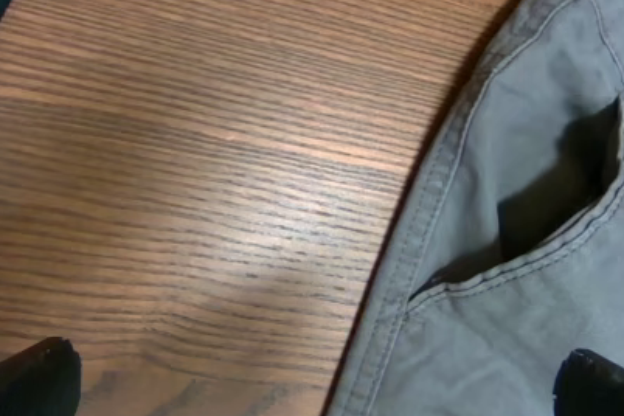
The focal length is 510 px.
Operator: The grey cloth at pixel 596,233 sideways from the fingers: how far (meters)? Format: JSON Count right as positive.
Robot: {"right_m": 0.121}
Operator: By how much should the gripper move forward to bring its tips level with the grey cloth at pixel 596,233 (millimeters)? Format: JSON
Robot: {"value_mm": 118}
